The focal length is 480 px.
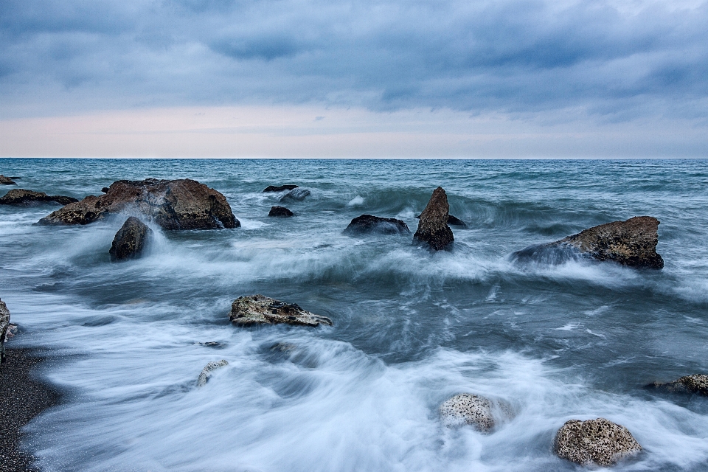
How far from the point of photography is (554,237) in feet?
39.2

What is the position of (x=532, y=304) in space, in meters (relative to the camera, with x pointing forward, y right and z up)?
(6.39, 2.39, -0.92)

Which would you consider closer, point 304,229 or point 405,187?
point 304,229

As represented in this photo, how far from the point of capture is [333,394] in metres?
3.92

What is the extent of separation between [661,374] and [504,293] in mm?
2764

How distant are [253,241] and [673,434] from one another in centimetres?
833

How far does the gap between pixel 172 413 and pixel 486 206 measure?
14.7 meters

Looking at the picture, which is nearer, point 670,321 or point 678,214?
point 670,321

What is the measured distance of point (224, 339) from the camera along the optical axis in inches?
191

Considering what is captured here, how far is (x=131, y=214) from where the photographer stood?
11.2 m

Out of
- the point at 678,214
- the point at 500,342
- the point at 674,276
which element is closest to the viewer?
the point at 500,342

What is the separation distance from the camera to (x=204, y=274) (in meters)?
7.79

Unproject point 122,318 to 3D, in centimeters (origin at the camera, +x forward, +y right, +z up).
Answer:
(540, -262, -94)

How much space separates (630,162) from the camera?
70.0 meters

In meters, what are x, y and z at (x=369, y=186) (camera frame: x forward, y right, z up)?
(24.94, 0.83, 2.57)

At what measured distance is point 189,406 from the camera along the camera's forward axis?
358 centimetres

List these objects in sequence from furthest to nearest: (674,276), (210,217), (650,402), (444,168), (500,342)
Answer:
(444,168)
(210,217)
(674,276)
(500,342)
(650,402)

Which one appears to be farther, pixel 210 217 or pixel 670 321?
pixel 210 217

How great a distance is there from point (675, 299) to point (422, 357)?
420cm

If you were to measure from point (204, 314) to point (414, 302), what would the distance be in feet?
9.04

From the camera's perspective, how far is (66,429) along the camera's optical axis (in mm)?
3094

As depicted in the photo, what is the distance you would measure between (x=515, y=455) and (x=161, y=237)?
8080mm

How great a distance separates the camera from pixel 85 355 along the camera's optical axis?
4285 millimetres
